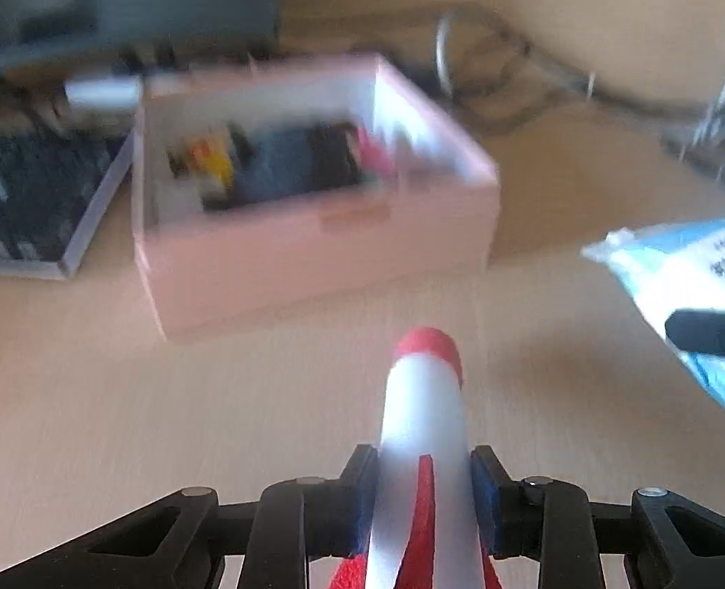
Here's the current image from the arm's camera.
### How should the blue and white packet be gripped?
Gently, without crushing it.

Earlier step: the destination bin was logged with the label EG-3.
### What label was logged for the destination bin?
The destination bin was logged as EG-3.

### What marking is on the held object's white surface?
It has a pointed red marking on its white surface.

### More than 560 millimeters between the camera and the pink box at (315, 249)?
No

### Find the distance between the pink box at (315, 249) and pixel (604, 441). In millimetres, please.
177 millimeters

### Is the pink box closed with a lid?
No, the pink box is open at the top.

### Guess how far pixel (525, 371) is from the lens. In millimetres, please.
268 millimeters

